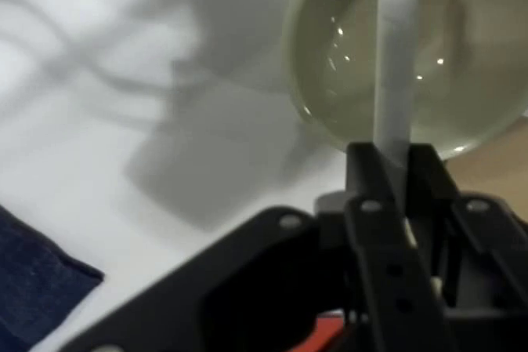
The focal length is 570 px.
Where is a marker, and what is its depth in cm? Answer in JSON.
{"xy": [397, 40], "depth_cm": 16.2}
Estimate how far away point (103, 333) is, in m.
0.089
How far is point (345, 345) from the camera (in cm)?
8.9
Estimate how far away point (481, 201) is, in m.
0.129
